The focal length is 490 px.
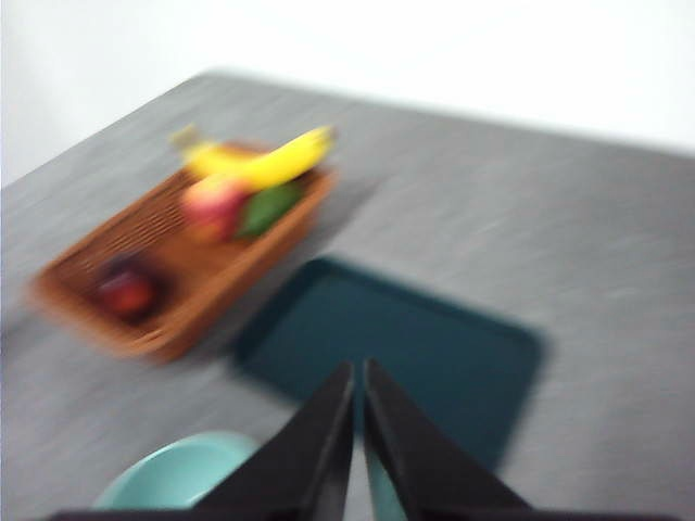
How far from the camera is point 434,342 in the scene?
45.4 centimetres

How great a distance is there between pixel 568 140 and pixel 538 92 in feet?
0.26

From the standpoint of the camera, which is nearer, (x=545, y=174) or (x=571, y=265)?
(x=571, y=265)

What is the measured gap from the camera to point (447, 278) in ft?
1.69

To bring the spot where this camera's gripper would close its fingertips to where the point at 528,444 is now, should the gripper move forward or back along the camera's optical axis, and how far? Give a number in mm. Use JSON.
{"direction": "forward", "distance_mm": 257}

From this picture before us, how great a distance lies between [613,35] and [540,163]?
166mm

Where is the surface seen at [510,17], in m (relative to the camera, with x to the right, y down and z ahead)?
(0.198, -0.310, 0.631)

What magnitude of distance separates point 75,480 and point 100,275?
0.612 ft

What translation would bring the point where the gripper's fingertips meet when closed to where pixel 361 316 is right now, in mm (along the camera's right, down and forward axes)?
(4, 28, 364)

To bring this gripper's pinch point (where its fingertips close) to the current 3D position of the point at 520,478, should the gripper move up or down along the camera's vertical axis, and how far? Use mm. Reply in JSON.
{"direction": "down", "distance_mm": 132}

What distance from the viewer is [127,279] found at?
0.47 m

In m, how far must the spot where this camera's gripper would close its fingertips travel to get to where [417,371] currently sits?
0.32

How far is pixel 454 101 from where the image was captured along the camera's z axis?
29.42 inches

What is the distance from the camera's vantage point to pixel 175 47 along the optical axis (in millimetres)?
957

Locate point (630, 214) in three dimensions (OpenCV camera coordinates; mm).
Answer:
(311, -51, 559)

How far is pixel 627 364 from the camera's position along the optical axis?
422mm

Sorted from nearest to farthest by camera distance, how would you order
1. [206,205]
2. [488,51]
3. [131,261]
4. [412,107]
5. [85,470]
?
[85,470], [131,261], [206,205], [488,51], [412,107]

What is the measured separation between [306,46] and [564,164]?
0.47 meters

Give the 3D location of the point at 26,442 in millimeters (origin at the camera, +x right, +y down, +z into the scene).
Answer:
(-286, 159, 425)

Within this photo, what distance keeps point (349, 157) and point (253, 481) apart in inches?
25.97

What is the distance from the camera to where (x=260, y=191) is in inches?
21.91

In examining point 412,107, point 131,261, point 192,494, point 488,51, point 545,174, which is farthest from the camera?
point 412,107

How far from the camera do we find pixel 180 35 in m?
0.95

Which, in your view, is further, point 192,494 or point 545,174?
point 545,174

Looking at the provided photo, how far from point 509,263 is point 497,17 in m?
0.34

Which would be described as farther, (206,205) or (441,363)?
(206,205)

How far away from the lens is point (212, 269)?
54.9 cm
